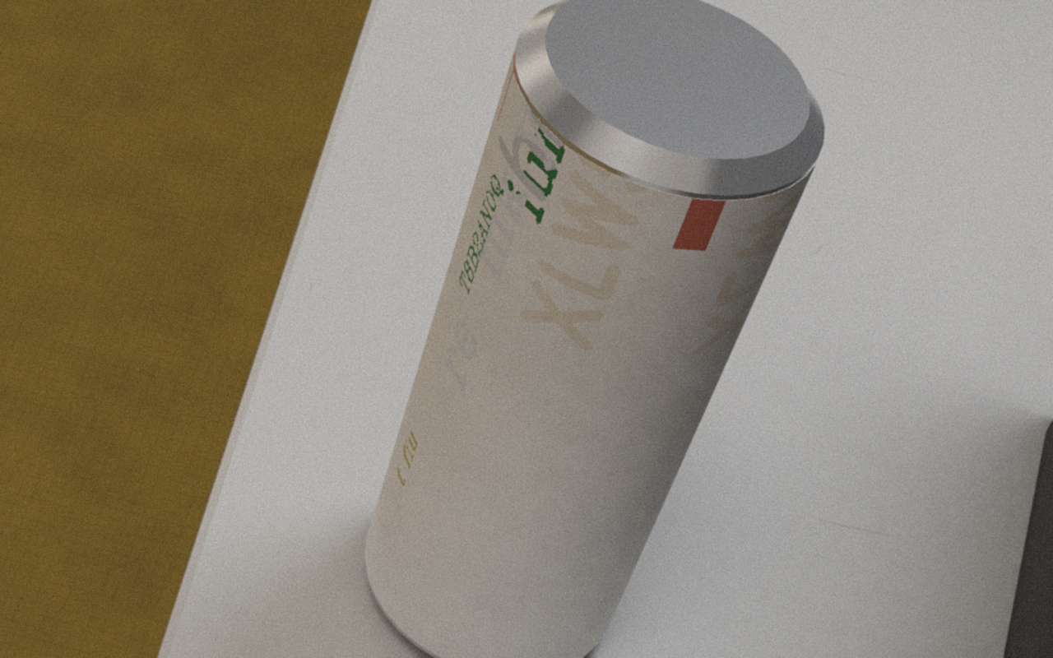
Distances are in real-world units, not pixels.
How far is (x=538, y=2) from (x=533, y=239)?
0.264 m

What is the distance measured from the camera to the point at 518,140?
32.0 cm

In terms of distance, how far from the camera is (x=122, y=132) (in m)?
1.797

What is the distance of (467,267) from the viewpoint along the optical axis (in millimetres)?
342

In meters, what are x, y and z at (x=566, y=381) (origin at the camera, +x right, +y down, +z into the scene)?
(0.007, 0.009, 0.337)

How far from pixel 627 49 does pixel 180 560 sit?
119.2 cm

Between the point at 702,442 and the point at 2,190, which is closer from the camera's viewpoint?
the point at 702,442

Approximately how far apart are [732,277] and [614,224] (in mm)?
25

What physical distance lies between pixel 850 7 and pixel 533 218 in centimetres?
32.1

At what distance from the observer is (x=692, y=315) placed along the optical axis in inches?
12.93

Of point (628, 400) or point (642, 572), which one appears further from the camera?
point (642, 572)

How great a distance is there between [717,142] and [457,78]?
0.769ft

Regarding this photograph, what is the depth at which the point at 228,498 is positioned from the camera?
0.412m

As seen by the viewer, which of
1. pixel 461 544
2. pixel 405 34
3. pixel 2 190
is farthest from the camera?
pixel 2 190

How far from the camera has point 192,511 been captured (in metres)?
1.502

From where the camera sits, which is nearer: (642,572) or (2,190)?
(642,572)

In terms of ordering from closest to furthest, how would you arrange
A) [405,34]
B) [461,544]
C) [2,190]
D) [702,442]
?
[461,544] → [702,442] → [405,34] → [2,190]

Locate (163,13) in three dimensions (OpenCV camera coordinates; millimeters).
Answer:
(-353, -307, 1941)

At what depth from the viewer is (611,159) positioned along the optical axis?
308mm

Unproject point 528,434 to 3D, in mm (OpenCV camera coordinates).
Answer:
(0, 18, 347)

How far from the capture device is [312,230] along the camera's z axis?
18.86 inches

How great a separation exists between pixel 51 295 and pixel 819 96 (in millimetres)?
1153

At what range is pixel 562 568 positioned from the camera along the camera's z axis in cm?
37.0
